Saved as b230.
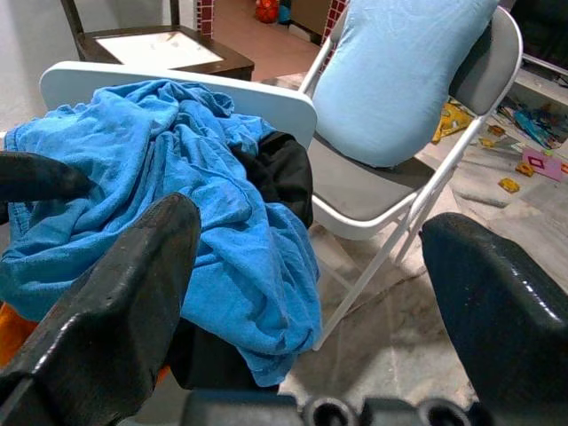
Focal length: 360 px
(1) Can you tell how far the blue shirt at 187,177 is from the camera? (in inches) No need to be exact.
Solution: About 11 in
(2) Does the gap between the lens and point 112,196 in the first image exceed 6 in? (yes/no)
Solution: Yes
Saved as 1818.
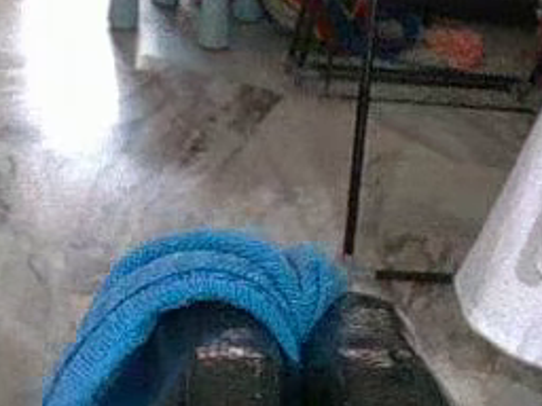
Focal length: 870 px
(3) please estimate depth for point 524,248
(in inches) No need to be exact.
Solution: About 42 in
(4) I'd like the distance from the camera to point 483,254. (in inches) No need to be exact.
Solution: About 44 in
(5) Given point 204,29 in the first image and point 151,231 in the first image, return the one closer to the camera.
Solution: Point 151,231 in the first image
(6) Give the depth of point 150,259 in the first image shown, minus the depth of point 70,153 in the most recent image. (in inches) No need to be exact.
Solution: -62 in
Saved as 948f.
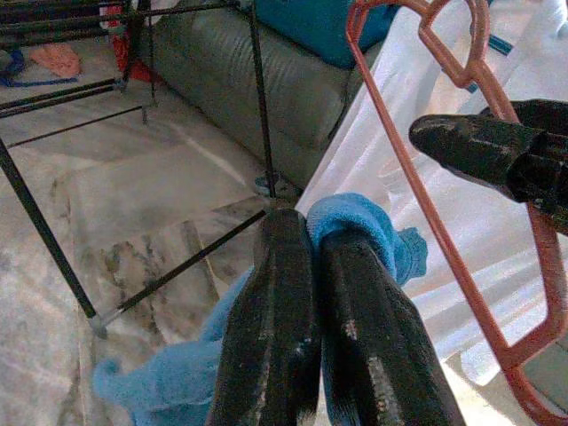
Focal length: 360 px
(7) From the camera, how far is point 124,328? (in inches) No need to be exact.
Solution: About 29 in
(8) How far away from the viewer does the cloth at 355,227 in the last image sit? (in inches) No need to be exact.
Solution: About 3 in
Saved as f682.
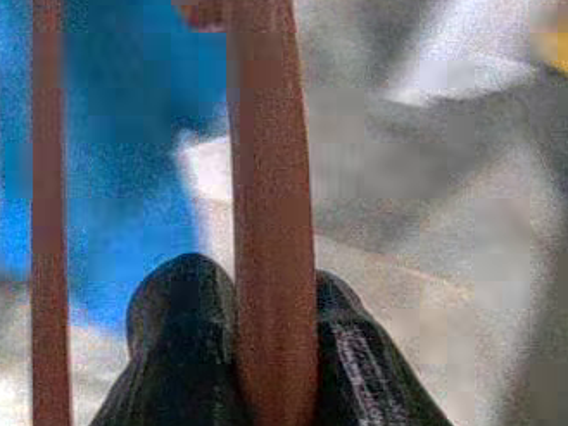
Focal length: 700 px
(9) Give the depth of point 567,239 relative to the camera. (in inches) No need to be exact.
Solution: About 39 in
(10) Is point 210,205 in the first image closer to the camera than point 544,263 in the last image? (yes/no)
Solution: Yes
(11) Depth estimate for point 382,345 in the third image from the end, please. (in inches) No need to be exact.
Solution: About 3 in
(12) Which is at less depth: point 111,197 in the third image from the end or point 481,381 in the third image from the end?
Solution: Point 481,381 in the third image from the end
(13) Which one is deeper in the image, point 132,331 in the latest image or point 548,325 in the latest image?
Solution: Point 548,325 in the latest image
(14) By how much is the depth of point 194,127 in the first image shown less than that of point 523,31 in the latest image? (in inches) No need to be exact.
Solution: 18 in
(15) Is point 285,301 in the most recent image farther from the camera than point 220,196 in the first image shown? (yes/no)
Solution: No
